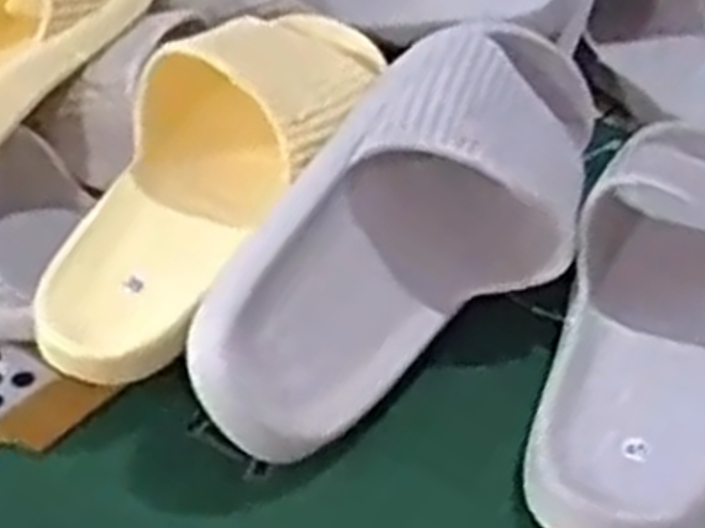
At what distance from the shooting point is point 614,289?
2.172 ft

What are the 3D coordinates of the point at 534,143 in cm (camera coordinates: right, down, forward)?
(9.1, -6.1, 67.4)

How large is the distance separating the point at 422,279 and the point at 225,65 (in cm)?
13.8

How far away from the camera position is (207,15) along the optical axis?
2.487 feet

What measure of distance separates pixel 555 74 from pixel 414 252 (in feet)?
0.499

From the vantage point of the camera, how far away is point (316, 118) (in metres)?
0.658

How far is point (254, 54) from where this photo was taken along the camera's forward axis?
659 millimetres

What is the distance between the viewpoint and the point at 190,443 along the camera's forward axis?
614 mm

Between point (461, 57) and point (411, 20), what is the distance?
11.6 centimetres

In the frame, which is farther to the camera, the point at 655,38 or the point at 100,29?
the point at 655,38

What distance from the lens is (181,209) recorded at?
0.666m

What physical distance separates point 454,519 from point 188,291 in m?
0.164

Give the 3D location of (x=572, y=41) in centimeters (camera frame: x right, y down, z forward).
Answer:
(13.1, -13.3, 80.1)

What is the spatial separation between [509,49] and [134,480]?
29.3cm

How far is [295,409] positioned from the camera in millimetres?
607

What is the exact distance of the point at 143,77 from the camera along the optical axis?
0.678 metres

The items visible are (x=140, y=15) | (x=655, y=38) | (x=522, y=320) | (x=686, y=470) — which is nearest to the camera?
(x=686, y=470)

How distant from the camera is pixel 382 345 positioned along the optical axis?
641 mm

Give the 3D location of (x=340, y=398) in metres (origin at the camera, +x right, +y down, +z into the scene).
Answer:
(-0.006, 0.061, 0.621)

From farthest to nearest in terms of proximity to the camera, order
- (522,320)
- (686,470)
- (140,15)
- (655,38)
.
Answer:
(655,38), (140,15), (522,320), (686,470)

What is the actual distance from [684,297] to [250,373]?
219 mm

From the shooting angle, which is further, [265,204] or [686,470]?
[265,204]
